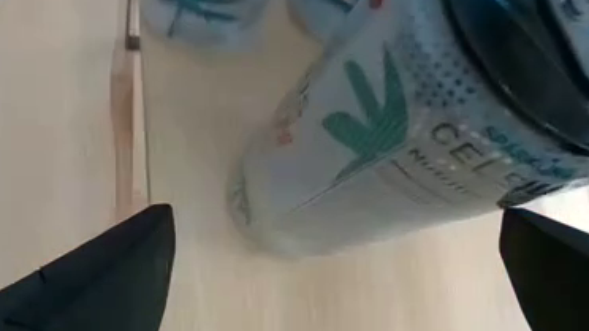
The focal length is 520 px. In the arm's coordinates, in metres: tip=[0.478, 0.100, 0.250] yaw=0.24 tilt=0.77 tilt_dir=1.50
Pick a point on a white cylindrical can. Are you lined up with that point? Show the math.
White cylindrical can: pixel (467, 91)
Where the gripper would land if lowered vertically: (251, 274)
Offset right in the picture ≈ 0.010 m
Offset up in the picture ≈ 0.018 m
Picture right, in the arm's axes = (cos(yaw), sin(yaw)) = (cos(0.24), sin(0.24)) = (0.971, 0.238)
Picture up, in the arm's axes = (-sin(yaw), cos(yaw)) = (-0.238, 0.971)
Move = offset right · picture right + offset up · picture up = 0.010 · (0.971, 0.238) + 0.018 · (-0.238, 0.971) = (0.005, 0.020) m
Target = tip + move = (0.478, 0.100) + (0.005, 0.020) = (0.483, 0.120) m
Length of the move = √(0.005² + 0.020²) = 0.021 m
Lined up (within 0.02 m)? 0.021 ≥ 0.02, so no
